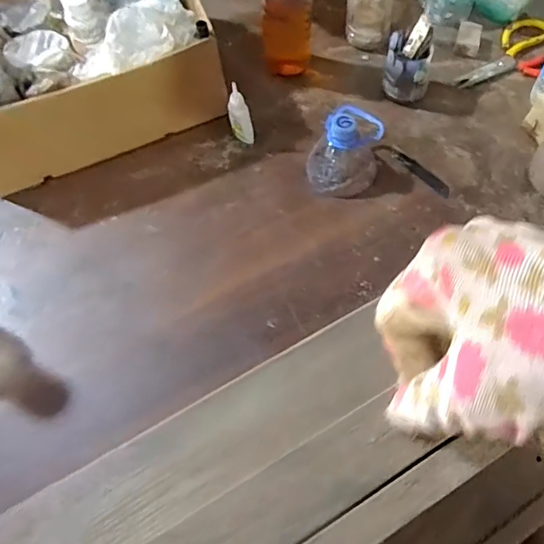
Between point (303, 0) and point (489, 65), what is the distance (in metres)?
0.288

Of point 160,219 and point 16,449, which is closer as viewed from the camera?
point 16,449

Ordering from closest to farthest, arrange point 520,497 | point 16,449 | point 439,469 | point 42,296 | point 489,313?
point 489,313 → point 439,469 → point 520,497 → point 16,449 → point 42,296

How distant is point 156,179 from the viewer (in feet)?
2.184

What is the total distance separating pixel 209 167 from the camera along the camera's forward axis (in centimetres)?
66.7

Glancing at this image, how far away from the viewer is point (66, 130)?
634mm

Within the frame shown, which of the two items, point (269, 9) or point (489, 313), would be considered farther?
point (269, 9)

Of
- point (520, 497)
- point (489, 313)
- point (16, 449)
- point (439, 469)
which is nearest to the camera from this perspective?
point (489, 313)

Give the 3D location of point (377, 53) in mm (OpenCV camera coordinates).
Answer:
(163, -332, 733)

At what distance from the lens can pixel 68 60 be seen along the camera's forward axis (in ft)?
2.201

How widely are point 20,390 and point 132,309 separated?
12.9cm

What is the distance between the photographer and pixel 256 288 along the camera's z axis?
0.592 metres

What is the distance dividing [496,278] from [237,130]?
1.867 feet

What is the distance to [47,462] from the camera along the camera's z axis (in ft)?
1.760

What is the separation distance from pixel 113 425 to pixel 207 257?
0.201 meters

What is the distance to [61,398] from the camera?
1.818 feet

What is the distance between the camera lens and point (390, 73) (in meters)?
0.640

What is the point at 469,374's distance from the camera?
0.147 metres

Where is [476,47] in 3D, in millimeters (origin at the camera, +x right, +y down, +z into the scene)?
(305, -334, 691)

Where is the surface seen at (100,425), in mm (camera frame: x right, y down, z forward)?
(-167, 155, 548)

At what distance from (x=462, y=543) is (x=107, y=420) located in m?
0.363

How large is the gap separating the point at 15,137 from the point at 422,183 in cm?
47.6

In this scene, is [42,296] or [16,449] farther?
[42,296]
